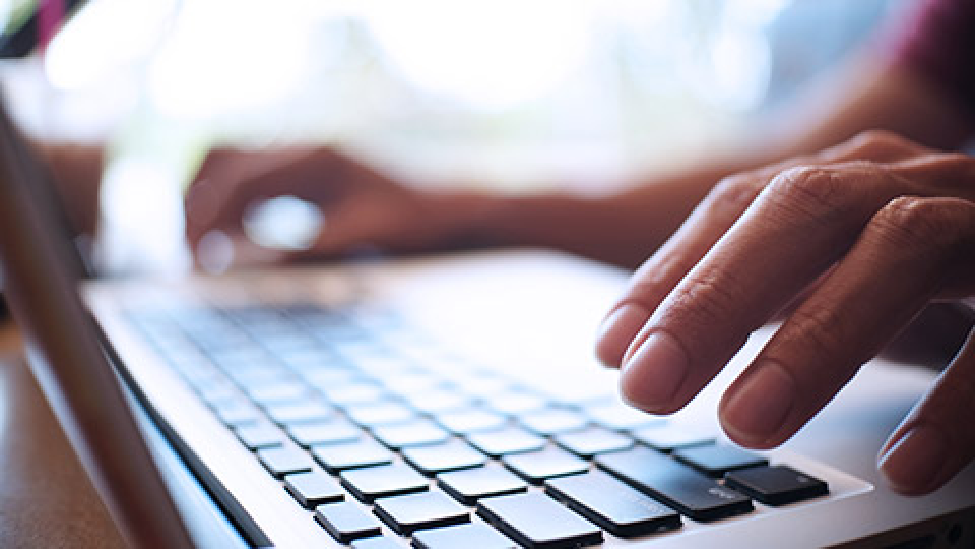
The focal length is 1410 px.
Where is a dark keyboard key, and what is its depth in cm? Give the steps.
Position in the image: (675, 484)
Edges: (600, 456), (750, 511)
Span in pixels = sqrt((750 - 600)^2 + (511 - 456)^2) = 160 px
True span ≈ 3.1 cm
Distance from the camera = focal length * true span / span in pixels = 1410 * 3.1 / 160 = 27.3 cm
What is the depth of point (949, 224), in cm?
28.1
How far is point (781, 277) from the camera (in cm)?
28.4
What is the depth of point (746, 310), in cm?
28.0
